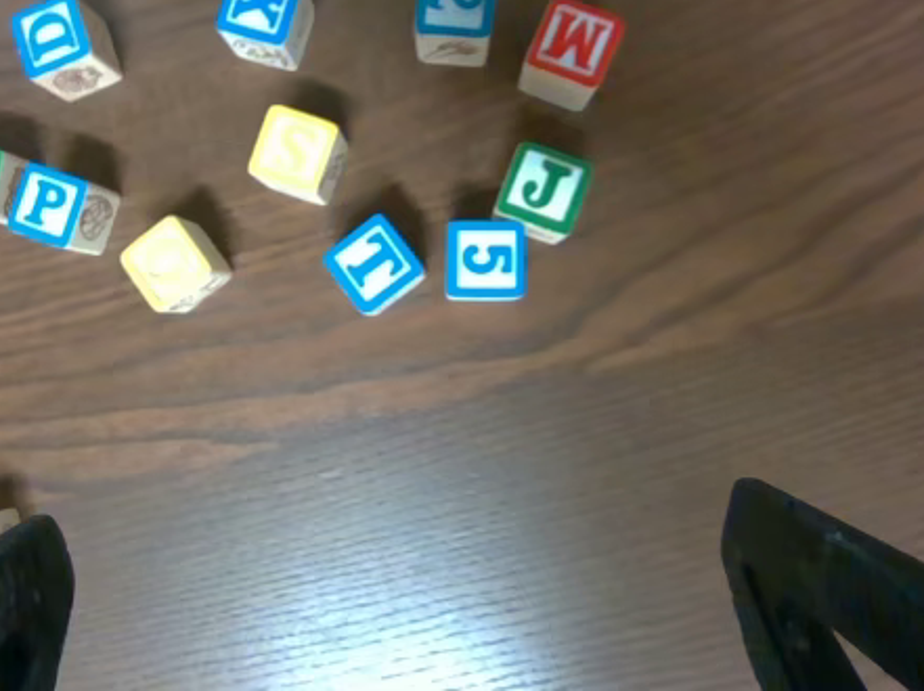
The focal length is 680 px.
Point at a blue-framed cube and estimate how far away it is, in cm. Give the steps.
Position in the image: (374, 264)
Opposite edges: (351, 235), (398, 299)
Span in the image = √((398 − 351)² + (299 − 235)²) = 79 px
Physical span ≈ 3.2 cm
Depth = focal length × physical span ÷ span in the image = 680 × 3.2 ÷ 79 = 27.5 cm
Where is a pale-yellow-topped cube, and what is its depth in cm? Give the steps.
Position in the image: (300, 153)
Opposite edges: (259, 141), (342, 169)
Span in the image = √((342 − 259)² + (169 − 141)²) = 88 px
Physical span ≈ 3.6 cm
Depth = focal length × physical span ÷ span in the image = 680 × 3.6 ÷ 88 = 27.8 cm
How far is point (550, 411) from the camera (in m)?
0.291
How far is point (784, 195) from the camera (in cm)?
28.4
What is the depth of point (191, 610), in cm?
30.5
